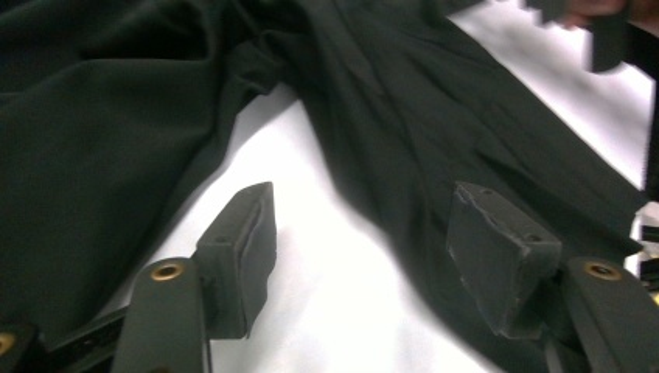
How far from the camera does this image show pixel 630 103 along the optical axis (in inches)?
12.58

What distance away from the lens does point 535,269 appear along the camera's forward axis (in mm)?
69

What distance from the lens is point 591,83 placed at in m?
0.316

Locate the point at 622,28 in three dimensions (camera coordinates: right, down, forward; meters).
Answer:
(0.229, -0.124, 0.262)

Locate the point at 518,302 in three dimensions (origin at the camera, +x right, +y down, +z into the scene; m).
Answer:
(0.040, 0.024, 0.071)

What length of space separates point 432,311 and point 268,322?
0.224ft

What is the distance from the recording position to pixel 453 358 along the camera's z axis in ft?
0.457

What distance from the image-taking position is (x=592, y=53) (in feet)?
0.913

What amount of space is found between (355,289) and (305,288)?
2.2 centimetres

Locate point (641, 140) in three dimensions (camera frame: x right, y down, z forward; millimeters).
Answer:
(270, -40, 291)

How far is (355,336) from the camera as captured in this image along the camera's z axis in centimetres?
13.3

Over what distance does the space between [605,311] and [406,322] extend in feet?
0.309

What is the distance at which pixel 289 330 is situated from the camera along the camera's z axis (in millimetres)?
127

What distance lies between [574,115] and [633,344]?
0.952ft

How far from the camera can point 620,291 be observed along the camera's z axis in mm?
61

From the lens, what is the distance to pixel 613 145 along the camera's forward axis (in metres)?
0.273

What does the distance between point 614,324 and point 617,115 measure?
33.6 cm
